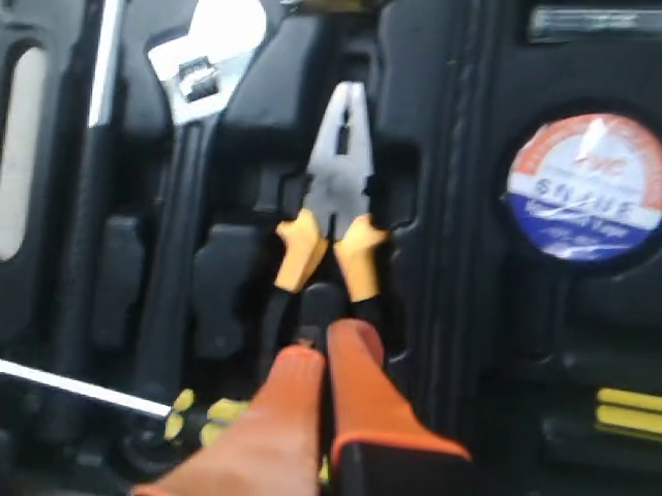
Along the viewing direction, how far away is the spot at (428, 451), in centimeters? About 7.0 cm
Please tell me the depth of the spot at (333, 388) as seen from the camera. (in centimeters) About 9.2 cm
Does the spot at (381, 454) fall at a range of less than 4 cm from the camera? No
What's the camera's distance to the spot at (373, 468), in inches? About 2.5 in
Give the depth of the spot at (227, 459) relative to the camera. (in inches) About 2.6 in
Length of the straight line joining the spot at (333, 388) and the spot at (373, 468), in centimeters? About 2.8 cm
